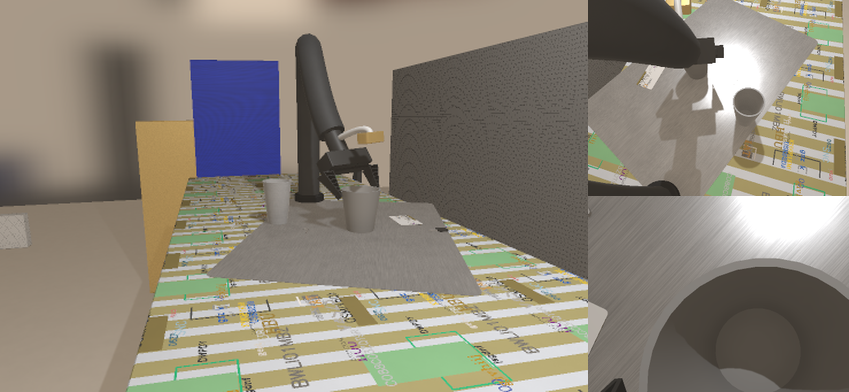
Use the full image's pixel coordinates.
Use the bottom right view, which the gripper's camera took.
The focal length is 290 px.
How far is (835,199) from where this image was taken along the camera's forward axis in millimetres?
189

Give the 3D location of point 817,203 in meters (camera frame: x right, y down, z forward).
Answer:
(0.067, -0.061, 0.190)

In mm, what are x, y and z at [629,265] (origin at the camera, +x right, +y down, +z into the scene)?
(-62, -20, 201)

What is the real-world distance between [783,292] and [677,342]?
0.173 feet

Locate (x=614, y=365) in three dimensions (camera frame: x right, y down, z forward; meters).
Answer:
(-0.070, 0.048, 0.198)

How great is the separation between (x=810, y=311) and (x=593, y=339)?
0.146 m

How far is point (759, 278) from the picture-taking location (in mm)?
114

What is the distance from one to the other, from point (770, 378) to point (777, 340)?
0.024 metres

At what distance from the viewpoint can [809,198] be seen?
7.52 inches

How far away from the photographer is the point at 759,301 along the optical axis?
6.39 inches

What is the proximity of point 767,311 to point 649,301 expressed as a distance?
80mm

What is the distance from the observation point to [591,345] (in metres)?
0.200

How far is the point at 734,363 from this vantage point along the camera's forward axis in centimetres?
18.5

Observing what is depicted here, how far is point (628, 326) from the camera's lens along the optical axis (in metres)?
0.199

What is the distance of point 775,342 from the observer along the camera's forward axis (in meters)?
0.183

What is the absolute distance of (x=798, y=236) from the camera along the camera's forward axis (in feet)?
0.624
